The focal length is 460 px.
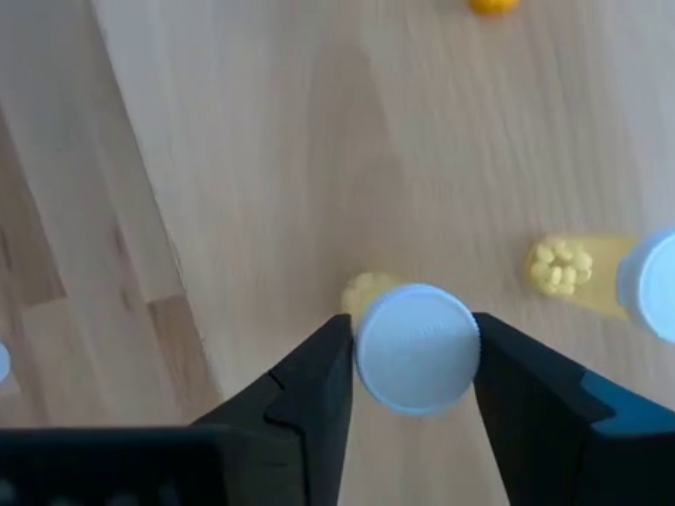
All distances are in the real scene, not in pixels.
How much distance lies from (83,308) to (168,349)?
57mm

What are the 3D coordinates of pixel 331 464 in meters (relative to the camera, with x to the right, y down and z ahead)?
(-0.001, 0.037, 0.078)

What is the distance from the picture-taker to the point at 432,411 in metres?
0.09

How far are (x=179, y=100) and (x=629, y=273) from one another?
0.14 metres

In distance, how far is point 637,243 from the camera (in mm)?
101

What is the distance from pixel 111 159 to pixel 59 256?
68 millimetres

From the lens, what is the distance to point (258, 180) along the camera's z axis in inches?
5.98

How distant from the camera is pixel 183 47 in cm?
14.8

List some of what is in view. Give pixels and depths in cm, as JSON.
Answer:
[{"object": "white-capped yellow bottle", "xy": [416, 349], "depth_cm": 9.2}]

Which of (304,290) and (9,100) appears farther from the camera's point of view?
(9,100)

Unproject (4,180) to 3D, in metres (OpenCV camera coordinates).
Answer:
(-0.200, -0.044, 0.290)

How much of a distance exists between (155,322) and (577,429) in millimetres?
284

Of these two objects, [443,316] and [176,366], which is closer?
[443,316]

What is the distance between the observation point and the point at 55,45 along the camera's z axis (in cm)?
28.6

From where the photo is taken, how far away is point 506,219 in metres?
0.15

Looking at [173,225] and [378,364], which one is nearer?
[378,364]

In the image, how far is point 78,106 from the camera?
0.947ft

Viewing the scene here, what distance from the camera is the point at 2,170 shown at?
11.39 inches
